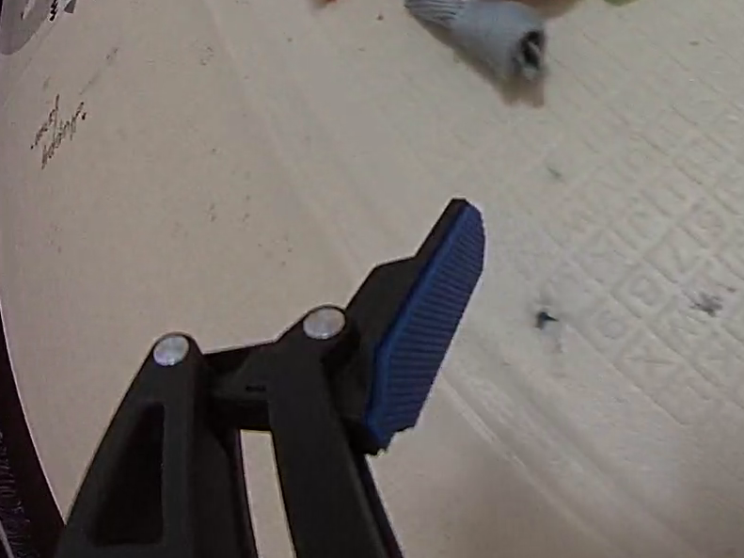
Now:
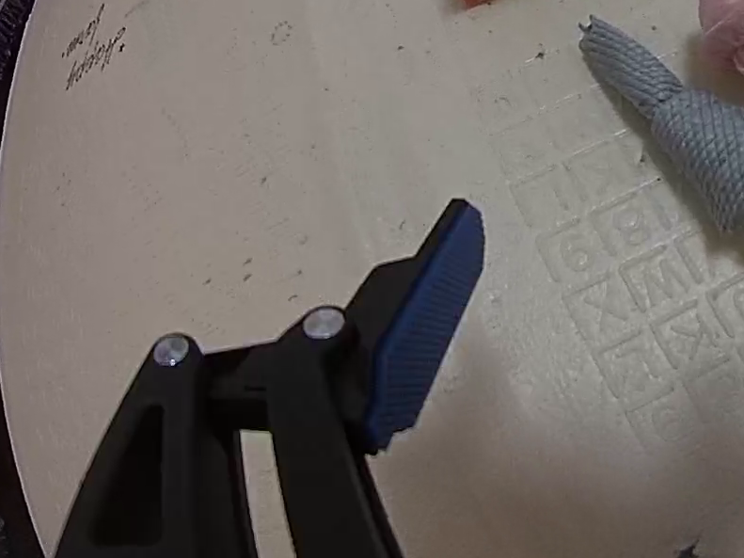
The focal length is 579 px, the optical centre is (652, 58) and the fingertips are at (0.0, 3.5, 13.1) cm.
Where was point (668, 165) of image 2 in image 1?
[467, 55]
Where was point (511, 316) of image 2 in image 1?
[388, 181]
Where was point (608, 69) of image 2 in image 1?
[420, 8]
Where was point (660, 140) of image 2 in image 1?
[458, 39]
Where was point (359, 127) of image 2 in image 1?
[271, 93]
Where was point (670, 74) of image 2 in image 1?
out of view
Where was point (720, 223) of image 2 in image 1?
[504, 76]
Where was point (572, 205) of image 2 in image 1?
[414, 98]
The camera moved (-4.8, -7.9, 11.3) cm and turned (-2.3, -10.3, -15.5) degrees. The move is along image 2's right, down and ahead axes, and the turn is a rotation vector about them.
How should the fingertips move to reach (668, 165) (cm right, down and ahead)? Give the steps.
Same point in image 1: (467, 55)
Lens distortion: small
Corrected for the turn = (467, 55) rotated by (2.3, 10.3, 15.5) degrees = (585, -1)
Parallax in y = -1 - 165 = -166 px
Pixels from centre = -1 - 58 = -59 px
Depth = (focal length * move down - pixels from centre * move ahead) / parallax = (579 * (-7.9) - (-59) * 11.3) / (-166) = (-4574.1 - (-666.7)) / (-166) = -3907.4 / (-166) = 23.5 cm
Right of the camera = (x - centre x) * depth / focal length = (668 - 652) * 23.5 / 579 = 0.6 cm
Down from the camera = (y - centre y) * depth / focal length = (165 - 58) * 23.5 / 579 = 4.3 cm
From the fingertips = (right, down, depth) - fingertips = (0.6, 4.3, 23.5) - (0.0, 3.5, 13.1) = (0.6, 0.8, 10.4) cm
Between the fingers? no
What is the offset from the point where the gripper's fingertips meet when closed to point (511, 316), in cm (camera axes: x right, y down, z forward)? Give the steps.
Same point in image 1: (388, 181)
Lens distortion: too large to triangulate
Estimated depth ~ 20.1 cm
Right of the camera ~ -5.4 cm
Down from the camera ~ 9.9 cm
From the fingertips = (right, down, depth) - fingertips = (-5.4, 9.9, 20.1) - (0.0, 3.5, 13.1) = (-5.4, 6.4, 7.0) cm
Between the fingers? no
